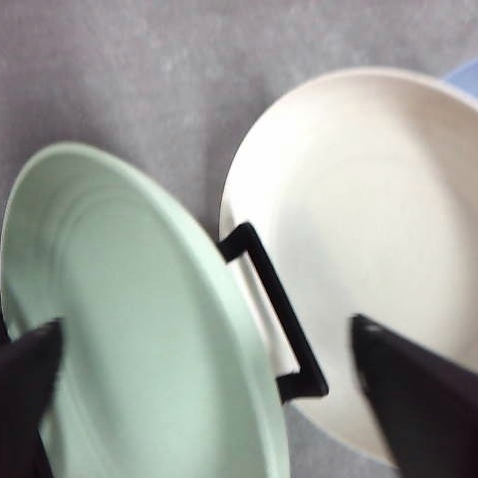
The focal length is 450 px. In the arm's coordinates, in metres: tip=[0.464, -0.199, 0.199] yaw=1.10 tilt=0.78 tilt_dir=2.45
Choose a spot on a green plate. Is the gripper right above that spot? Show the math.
Green plate: at (167, 392)
Spot straight below the gripper: (179, 356)
Error right in the image ≈ -0.002 m
Error up in the image ≈ -0.012 m
Image right, in the arm's axes = (cos(yaw), sin(yaw)) = (cos(1.10), sin(1.10)) = (0.454, 0.891)
Image up, in the arm's axes = (-sin(yaw), cos(yaw)) = (-0.891, 0.454)
Move = error right × image right + error up × image up = -0.002 × (0.454, 0.891) + (-0.012) × (-0.891, 0.454) = (0.010, -0.007) m
New position = tip + move = (0.464, -0.199) + (0.010, -0.007) = (0.474, -0.206) m
Distance to move = √(0.010² + (-0.007)²) = 0.012 m
Lined up (within 0.02 m)? 0.012 < 0.02, so yes
